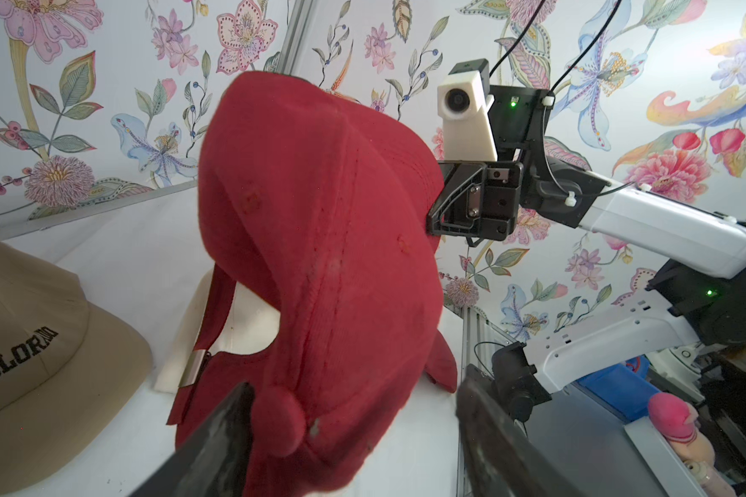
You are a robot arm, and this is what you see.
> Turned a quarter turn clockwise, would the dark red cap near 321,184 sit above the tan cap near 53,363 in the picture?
no
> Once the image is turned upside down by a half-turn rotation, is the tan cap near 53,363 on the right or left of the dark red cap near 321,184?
right
